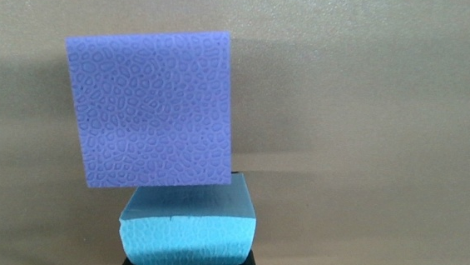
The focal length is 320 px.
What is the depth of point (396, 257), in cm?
21.3
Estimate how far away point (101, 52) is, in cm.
11.4
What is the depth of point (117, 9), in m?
0.166
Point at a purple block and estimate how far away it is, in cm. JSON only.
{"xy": [152, 92], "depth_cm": 11.8}
